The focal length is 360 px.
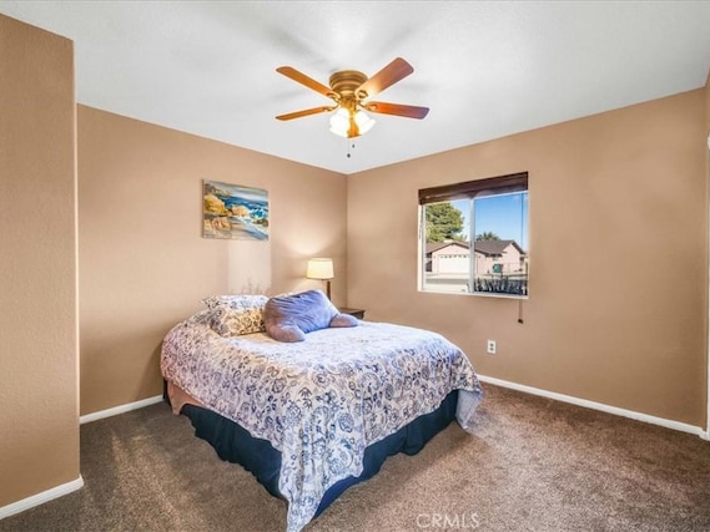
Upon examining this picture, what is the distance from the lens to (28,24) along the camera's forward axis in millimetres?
1853

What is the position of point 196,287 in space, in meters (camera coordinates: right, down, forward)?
(-1.54, 0.21, 3.43)

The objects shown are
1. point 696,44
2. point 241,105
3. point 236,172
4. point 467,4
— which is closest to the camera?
point 467,4

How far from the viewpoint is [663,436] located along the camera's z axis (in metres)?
2.55

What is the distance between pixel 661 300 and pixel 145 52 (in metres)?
3.95

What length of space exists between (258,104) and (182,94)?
1.78 feet

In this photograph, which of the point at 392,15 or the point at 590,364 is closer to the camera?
the point at 392,15

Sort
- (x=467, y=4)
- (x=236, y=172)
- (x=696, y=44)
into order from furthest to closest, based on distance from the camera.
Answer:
(x=236, y=172), (x=696, y=44), (x=467, y=4)

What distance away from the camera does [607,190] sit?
295cm

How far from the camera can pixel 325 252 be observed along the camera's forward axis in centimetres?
467

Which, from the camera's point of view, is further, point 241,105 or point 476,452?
point 241,105

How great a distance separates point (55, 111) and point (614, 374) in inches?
167

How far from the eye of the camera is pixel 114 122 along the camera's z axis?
293 centimetres

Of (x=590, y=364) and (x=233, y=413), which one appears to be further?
(x=590, y=364)

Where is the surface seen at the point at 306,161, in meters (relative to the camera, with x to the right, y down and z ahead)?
(-0.59, -1.27, 4.30)

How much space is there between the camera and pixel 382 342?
2.55 m

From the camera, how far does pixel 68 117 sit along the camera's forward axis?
6.36 feet

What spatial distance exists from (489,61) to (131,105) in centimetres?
267

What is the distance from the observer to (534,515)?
179cm

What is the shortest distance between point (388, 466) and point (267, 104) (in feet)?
8.95

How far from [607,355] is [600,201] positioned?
1287 mm

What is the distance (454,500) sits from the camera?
1.89 meters

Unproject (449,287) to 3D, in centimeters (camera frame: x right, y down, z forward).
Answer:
(107, 24, 404)
